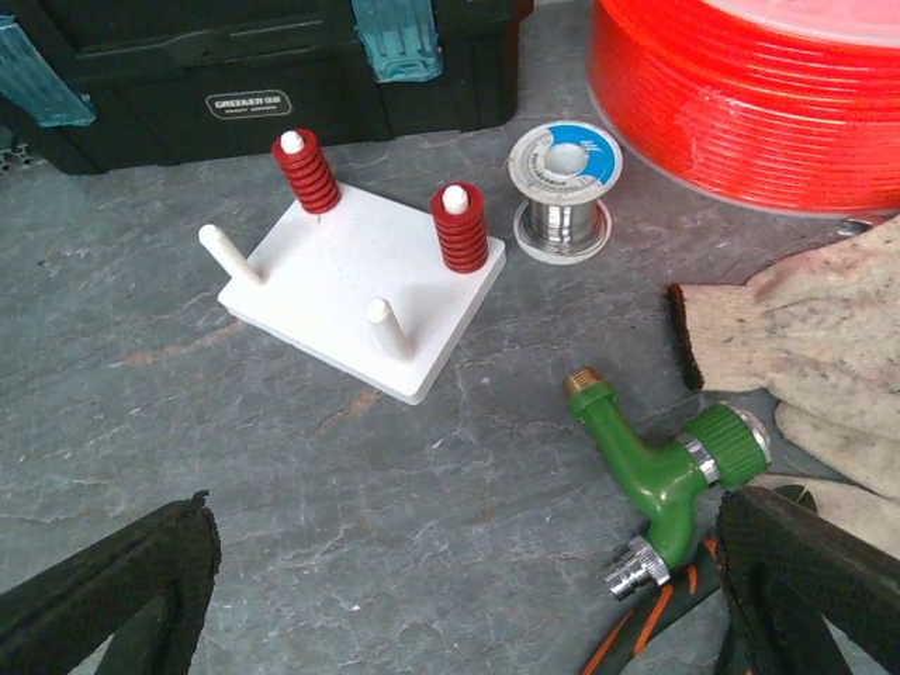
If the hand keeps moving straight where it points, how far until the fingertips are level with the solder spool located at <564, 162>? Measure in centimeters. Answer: 26.0 cm more.
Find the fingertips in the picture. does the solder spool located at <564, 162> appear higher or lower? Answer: The solder spool located at <564, 162> is higher in the picture.
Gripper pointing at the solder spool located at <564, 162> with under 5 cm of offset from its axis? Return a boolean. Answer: False
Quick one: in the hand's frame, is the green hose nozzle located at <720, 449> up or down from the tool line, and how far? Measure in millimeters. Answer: You'd move 92 mm down.
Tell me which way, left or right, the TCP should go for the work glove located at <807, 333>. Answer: Right, that's it.
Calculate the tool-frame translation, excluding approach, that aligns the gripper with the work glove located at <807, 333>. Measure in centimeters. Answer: To center the work glove located at <807, 333> on the tool axis, the gripper moves 19.7 cm right and 6.3 cm down.
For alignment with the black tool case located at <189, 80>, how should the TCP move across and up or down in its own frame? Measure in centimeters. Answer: The gripper should go 18.1 cm left and 6.1 cm up.
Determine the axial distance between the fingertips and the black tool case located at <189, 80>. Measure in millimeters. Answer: 330 mm from the fingertips.
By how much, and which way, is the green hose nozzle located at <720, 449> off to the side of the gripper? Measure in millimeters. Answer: About 127 mm right, I think.
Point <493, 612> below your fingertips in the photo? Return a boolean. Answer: True.
